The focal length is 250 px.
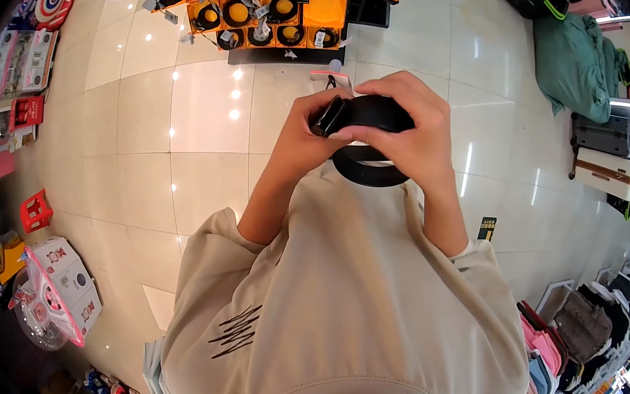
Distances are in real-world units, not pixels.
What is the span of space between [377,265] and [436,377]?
0.510ft

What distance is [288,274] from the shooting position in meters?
0.25

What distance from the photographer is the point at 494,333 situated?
202 mm

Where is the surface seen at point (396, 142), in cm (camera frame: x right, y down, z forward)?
(7.8, -5.3, 22.8)

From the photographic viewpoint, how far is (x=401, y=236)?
365mm

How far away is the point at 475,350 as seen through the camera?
0.596 ft

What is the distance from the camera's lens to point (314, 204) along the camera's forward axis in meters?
0.41

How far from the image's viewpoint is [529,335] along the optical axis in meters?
0.95

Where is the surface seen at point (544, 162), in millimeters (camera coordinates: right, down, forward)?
(1864, -310, 1370)

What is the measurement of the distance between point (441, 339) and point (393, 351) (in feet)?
0.19

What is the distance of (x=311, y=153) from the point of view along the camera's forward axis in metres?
0.27

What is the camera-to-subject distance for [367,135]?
23.1 cm

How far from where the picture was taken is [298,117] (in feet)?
0.85

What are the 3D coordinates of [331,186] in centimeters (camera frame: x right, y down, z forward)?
(3.1, -1.9, 46.0)
